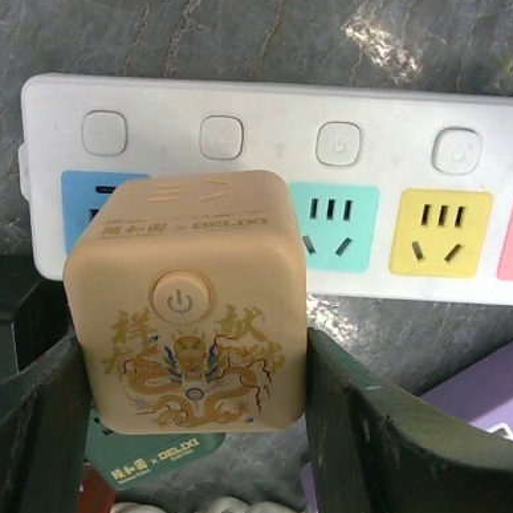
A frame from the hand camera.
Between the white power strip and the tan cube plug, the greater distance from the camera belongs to the white power strip.
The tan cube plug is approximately 55 mm in width.
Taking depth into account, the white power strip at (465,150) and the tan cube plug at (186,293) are 125 mm apart.
